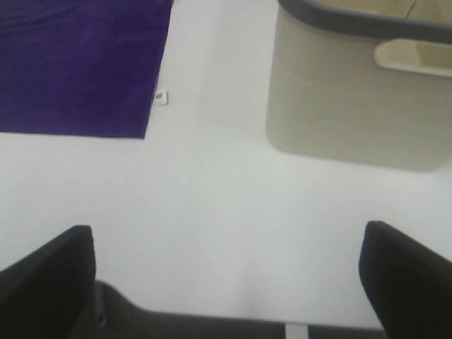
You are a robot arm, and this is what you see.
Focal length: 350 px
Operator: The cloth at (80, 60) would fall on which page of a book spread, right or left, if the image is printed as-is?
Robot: left
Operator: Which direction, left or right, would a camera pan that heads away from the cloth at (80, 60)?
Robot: right
